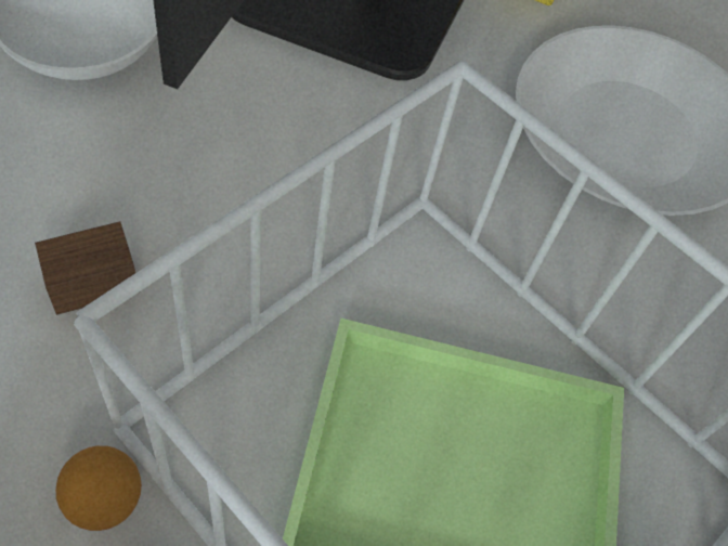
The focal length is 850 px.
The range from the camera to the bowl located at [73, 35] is 62.3 cm.
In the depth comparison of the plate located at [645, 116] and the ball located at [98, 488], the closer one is the ball.
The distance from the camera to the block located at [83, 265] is 48.8 cm.
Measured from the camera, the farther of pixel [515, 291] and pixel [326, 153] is pixel [515, 291].
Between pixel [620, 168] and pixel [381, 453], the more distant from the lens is pixel [620, 168].
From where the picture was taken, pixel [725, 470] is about 49.5 cm away.
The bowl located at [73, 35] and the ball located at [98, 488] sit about 36.2 cm from each other.
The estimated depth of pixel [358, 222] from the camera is 56.7 cm.
